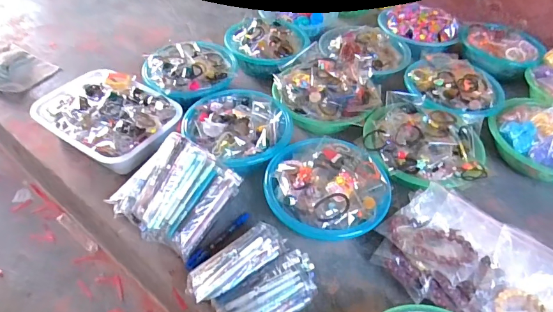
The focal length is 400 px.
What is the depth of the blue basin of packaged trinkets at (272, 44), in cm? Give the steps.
Edges: (244, 71), (297, 26)
Physical span: about 19.0 cm
Apparent span = sqrt((297 - 244)^2 + (71 - 26)^2) = 70 px
Depth = focal length * physical span / apparent span = 400 * 19.0 / 70 = 108.6 cm
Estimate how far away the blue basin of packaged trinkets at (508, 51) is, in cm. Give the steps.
Edges: (464, 25), (530, 66)
Physical span: about 22.1 cm
Apparent span = sqrt((530 - 464)^2 + (66 - 25)^2) = 78 px
Depth = focal length * physical span / apparent span = 400 * 22.1 / 78 = 113.3 cm
